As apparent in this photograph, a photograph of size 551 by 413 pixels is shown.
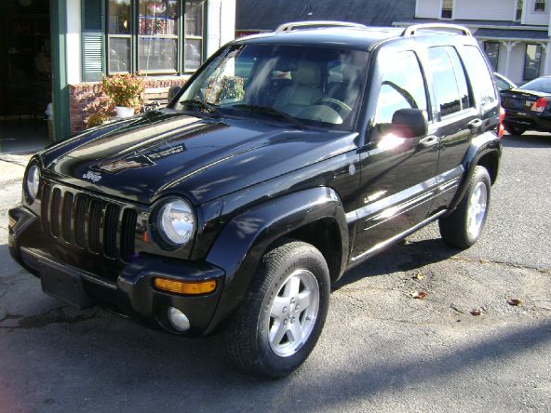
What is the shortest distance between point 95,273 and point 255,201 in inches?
37.2

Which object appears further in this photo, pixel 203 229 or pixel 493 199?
pixel 493 199

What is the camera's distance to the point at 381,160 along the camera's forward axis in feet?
14.6

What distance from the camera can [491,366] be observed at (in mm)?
4101

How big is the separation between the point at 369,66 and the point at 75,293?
7.96 ft

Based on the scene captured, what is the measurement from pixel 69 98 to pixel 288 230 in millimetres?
7714

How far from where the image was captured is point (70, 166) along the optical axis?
3.82m

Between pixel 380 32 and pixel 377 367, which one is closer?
pixel 377 367

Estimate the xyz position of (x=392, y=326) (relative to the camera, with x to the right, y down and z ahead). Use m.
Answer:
(0.83, 0.85, 4.64)

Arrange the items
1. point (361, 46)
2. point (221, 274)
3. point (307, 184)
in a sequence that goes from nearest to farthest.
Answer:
point (221, 274)
point (307, 184)
point (361, 46)

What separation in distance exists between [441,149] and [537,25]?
118 feet

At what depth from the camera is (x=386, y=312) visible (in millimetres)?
4886

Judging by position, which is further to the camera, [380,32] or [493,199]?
[493,199]

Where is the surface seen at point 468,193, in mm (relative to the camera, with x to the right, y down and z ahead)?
(1764, -115, 5982)

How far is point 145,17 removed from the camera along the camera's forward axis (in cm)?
1138

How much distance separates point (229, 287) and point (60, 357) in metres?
1.36

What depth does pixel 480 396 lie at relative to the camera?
147 inches

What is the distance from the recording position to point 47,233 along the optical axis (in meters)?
3.86

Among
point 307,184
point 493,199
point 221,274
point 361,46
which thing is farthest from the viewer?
point 493,199

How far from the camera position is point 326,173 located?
398 cm

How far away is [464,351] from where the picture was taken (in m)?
4.29

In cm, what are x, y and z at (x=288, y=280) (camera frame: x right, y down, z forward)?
(8, 42, 373)

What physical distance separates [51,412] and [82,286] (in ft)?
2.14
